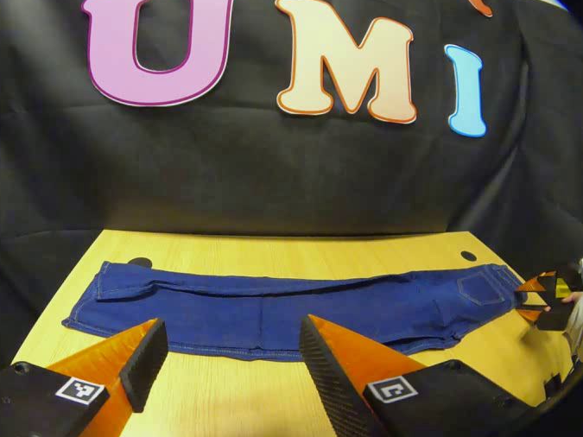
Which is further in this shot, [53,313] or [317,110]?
[317,110]

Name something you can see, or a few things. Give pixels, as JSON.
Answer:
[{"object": "wooden table", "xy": [236, 428]}]

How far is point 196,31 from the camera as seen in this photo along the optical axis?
34.6cm

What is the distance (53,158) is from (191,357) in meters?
0.535

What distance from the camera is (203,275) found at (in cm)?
46.7

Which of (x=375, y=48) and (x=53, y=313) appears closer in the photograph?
(x=53, y=313)

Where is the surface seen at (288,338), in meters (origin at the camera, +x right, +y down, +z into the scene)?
(0.002, 0.198, 0.368)

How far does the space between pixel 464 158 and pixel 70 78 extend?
0.933 meters

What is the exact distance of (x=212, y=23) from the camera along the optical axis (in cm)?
34.1

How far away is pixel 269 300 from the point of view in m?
0.442

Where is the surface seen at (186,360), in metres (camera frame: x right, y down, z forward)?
(-0.128, 0.218, 0.303)

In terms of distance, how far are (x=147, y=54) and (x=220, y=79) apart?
0.147 metres

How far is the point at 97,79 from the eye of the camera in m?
0.353

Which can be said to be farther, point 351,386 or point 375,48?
point 375,48

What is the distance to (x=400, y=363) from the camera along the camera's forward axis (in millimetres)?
95

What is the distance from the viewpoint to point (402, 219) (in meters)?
0.687

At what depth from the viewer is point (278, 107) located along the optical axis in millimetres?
463

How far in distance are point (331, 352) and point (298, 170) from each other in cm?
47.4
